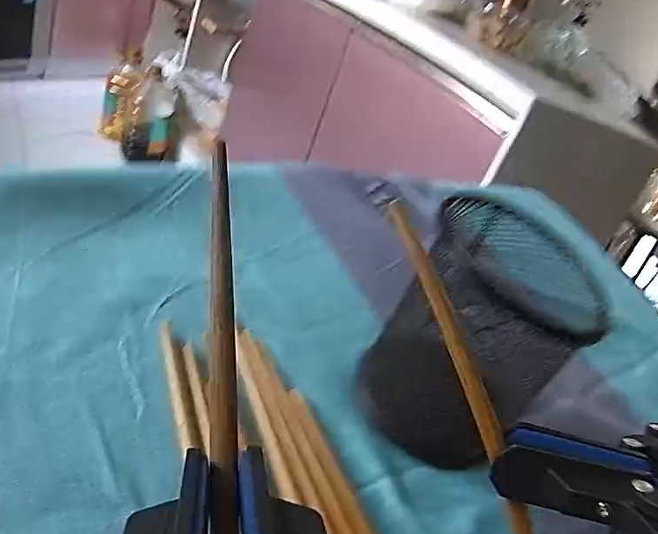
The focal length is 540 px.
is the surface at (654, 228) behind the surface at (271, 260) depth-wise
Yes.
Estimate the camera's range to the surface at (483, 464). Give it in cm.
24.9
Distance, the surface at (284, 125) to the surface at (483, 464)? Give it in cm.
105.6
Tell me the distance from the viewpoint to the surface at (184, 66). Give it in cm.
167.2
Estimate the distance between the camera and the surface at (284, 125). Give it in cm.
120.4
